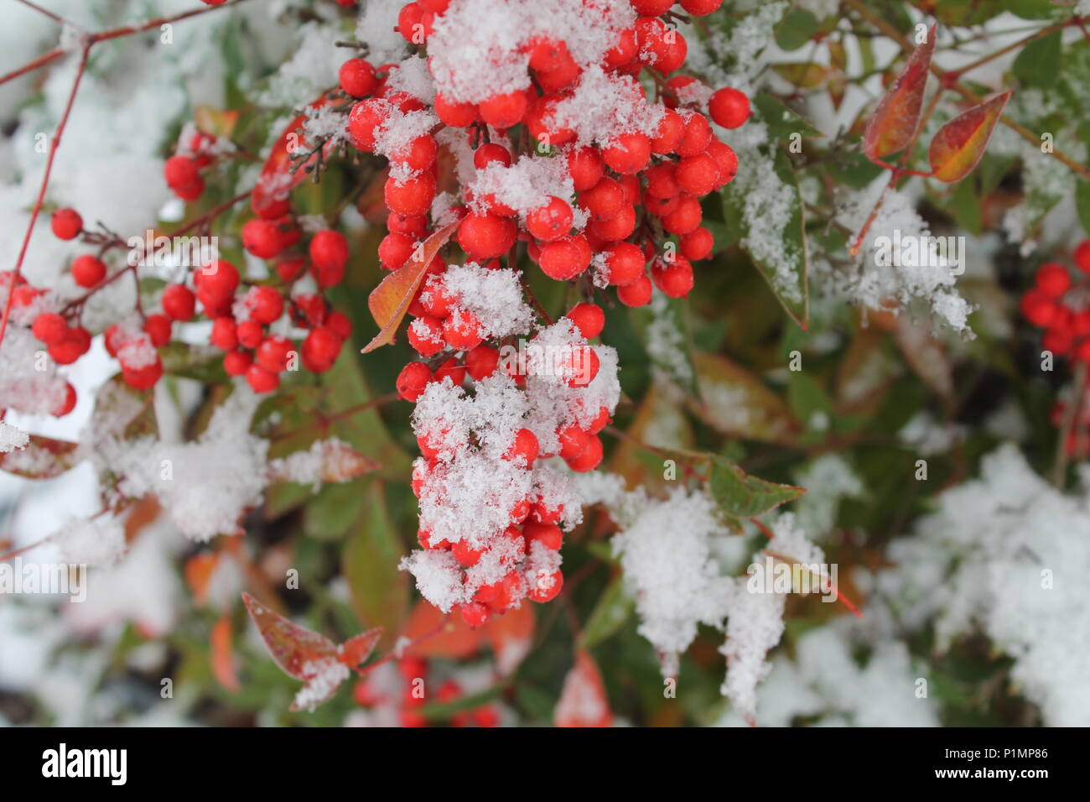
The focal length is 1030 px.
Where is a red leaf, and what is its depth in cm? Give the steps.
Position in the image: (900, 105)
Opposite edges: (873, 160), (934, 26)
Size in the image = sqrt((934 - 873)^2 + (160 - 26)^2) = 147 px
Physical size: about 3.0 cm
Depth = focal length * physical size / size in the image = 1030 * 3.0 / 147 = 21.0 cm
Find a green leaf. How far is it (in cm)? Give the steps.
Position in the image: (760, 231)
Opposite edges: (775, 151), (801, 327)
Size in the image = sqrt((801 - 775)^2 + (327 - 151)^2) = 178 px
Physical size: about 4.0 cm
Depth = focal length * physical size / size in the image = 1030 * 4.0 / 178 = 23.1 cm
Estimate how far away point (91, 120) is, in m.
0.33
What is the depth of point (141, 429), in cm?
26.3
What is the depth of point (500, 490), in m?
0.19
